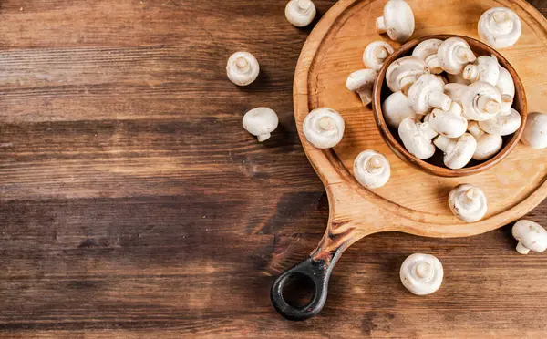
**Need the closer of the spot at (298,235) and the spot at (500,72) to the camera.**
The spot at (500,72) is the nearer one.

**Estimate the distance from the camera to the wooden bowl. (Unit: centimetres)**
The depth is 70.2 cm.

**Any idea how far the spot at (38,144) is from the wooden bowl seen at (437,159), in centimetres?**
Around 42.5 cm.

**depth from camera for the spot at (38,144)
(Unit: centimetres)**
Somewhere near 79.9 cm.

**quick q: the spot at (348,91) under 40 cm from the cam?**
no

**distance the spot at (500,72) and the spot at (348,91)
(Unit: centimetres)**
Best guess: 15.1 cm.

